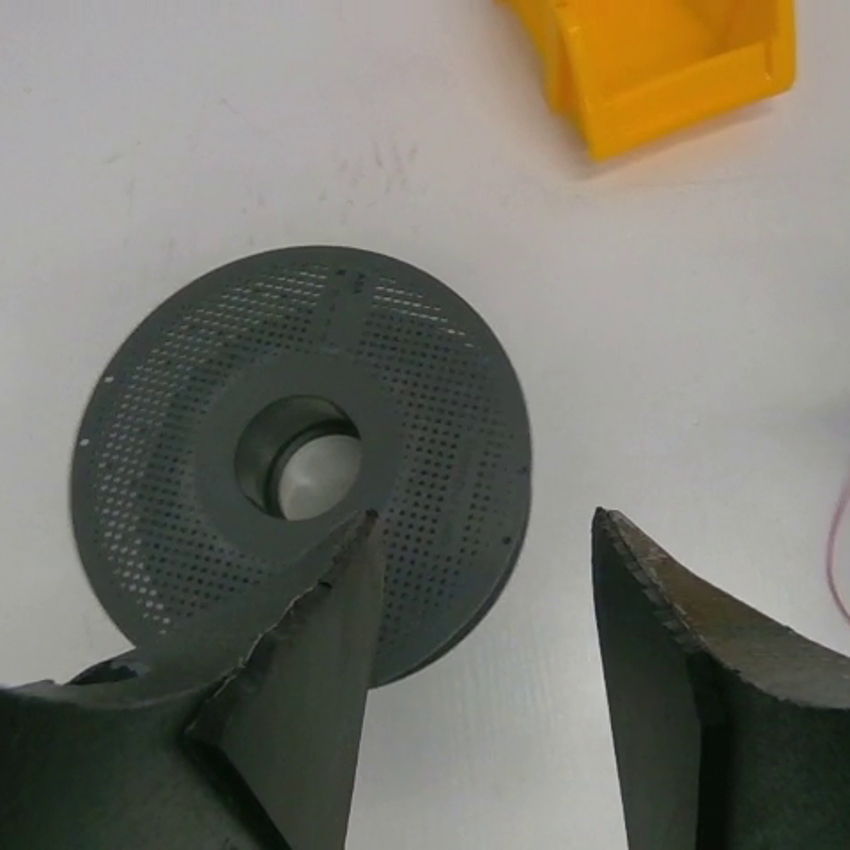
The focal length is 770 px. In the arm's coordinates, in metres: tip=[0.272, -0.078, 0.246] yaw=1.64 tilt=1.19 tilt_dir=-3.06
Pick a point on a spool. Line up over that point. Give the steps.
Spool: pixel (165, 388)
Where the gripper would land: (510, 622)
Gap right in the picture: about -0.155 m
Gap up in the picture: about 0.099 m
Picture right, in the arm's axes = (cos(yaw), sin(yaw)) = (cos(1.64), sin(1.64)) = (-0.069, 0.998)
Picture up, in the arm's axes = (-sin(yaw), cos(yaw)) = (-0.998, -0.069)
Move = gap right * picture right + gap up * picture up = -0.155 * (-0.069, 0.998) + 0.099 * (-0.998, -0.069) = (-0.088, -0.162) m
Target = tip + move = (0.272, -0.078) + (-0.088, -0.162) = (0.184, -0.240) m
Distance to move = sqrt((-0.088)^2 + (-0.162)^2) = 0.184 m
Lined up before the move (within 0.02 m)? 0.184 >= 0.02, so no
